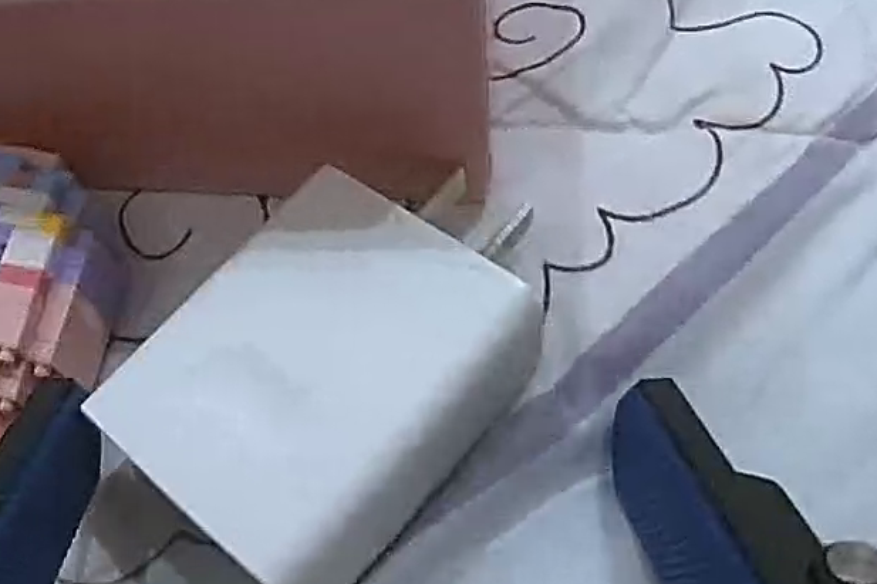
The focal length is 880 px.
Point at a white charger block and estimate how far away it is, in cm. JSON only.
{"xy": [309, 398], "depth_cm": 10.4}
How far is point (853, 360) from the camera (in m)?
0.112
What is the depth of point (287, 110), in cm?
12.7
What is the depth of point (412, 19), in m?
0.110
